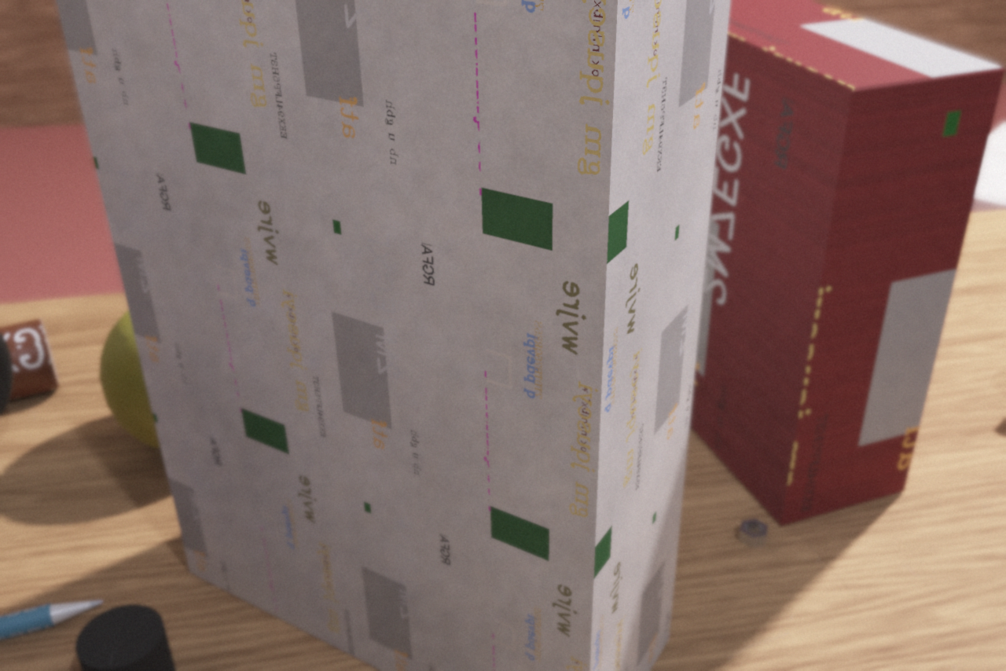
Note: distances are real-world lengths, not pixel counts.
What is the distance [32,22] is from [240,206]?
9.804 feet

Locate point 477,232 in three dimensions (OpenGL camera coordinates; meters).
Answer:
(-0.006, 0.023, -0.220)

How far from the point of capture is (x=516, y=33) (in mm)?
192

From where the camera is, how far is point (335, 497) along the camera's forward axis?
29.3 centimetres

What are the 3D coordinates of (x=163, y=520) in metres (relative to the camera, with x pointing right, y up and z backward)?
(-0.130, -0.071, -0.387)

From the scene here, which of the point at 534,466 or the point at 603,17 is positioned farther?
the point at 534,466

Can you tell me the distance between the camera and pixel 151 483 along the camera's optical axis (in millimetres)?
406

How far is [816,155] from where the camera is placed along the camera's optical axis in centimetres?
31.5

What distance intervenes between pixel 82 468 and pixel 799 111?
310 mm

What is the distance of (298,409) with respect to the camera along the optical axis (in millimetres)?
283

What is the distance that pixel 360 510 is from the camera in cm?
28.9

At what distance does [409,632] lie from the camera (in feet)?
0.996

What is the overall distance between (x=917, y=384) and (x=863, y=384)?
2.6 cm

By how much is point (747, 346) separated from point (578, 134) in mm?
200

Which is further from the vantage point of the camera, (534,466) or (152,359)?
(152,359)

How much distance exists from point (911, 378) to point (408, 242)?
0.711 ft

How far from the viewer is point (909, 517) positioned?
0.382 metres

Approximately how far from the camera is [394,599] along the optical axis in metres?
0.300

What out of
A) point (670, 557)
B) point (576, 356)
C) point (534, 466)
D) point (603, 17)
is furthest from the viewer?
point (670, 557)

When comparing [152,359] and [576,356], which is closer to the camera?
[576,356]

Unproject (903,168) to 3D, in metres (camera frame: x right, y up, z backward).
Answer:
(0.125, 0.052, -0.314)

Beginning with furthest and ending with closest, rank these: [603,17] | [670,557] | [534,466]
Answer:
[670,557]
[534,466]
[603,17]

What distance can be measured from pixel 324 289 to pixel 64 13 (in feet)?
0.325
